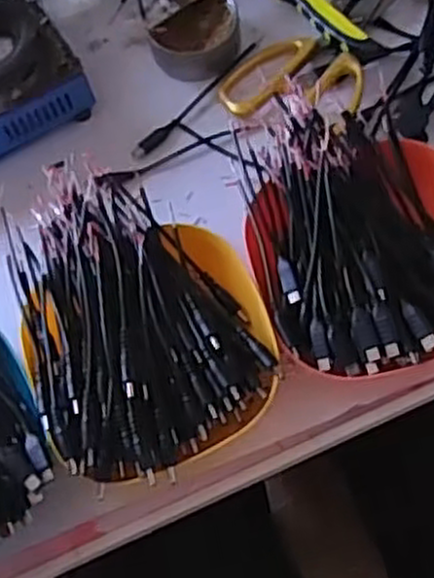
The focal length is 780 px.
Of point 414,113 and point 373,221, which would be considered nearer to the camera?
point 373,221

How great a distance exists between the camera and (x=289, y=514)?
918mm

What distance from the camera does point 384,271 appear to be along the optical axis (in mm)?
427

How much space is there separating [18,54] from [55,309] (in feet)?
0.580

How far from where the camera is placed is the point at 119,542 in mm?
428

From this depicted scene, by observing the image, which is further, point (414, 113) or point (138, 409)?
point (414, 113)

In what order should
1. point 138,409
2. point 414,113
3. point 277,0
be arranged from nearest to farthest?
point 138,409, point 414,113, point 277,0

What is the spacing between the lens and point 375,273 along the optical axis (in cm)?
42.5

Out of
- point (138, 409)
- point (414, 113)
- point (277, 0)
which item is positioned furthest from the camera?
point (277, 0)

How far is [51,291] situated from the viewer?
1.489ft

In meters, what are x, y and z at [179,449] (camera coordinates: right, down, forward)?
(-0.020, 0.086, 0.414)

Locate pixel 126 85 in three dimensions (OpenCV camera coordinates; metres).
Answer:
(-0.064, -0.143, 0.554)

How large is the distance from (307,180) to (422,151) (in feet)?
0.238

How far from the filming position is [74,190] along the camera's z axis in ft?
1.523

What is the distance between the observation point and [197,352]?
1.384ft

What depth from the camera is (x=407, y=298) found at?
0.424m

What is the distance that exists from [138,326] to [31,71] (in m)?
0.202

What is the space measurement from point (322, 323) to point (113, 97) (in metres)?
0.237

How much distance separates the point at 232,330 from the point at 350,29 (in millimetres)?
227

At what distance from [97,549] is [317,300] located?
184 millimetres

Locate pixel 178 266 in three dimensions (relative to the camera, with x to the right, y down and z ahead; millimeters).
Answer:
(-22, -13, 448)

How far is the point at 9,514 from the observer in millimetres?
401

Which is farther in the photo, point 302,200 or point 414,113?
point 414,113
